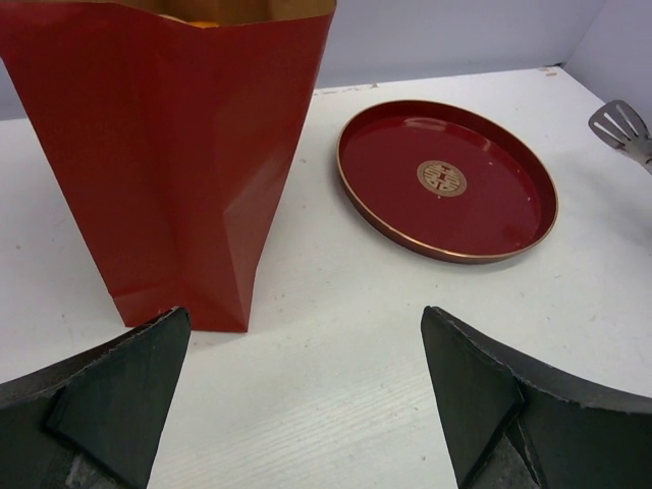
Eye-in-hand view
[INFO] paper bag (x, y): 174,152
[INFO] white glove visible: no
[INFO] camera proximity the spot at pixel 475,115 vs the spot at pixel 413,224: the spot at pixel 413,224
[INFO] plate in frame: yes
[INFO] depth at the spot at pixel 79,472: 8.0 centimeters
